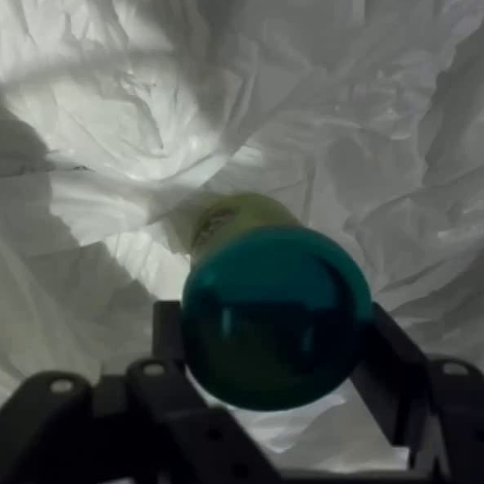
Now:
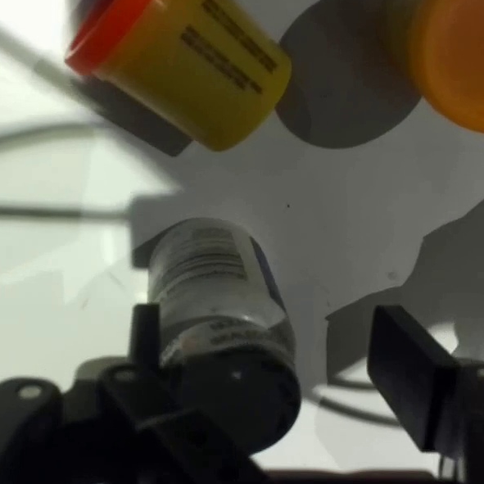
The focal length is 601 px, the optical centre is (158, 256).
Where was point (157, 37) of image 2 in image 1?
out of view
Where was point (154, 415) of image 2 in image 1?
on the gripper
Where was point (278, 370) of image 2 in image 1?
moved
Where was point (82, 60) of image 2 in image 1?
out of view
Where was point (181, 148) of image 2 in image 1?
out of view
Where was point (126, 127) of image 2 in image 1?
out of view
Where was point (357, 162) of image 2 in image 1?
out of view
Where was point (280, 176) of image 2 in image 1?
out of view
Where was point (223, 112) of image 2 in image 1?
out of view
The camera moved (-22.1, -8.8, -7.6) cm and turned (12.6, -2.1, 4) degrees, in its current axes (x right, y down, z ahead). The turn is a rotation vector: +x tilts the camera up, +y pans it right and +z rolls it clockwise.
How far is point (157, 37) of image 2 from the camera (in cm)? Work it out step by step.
Match in image 1: out of view, so can't triangulate
Estimated depth: about 16.1 cm
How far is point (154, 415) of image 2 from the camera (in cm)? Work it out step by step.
Match in image 1: it moves with the camera, so can't triangulate
Estimated depth: about 10.6 cm
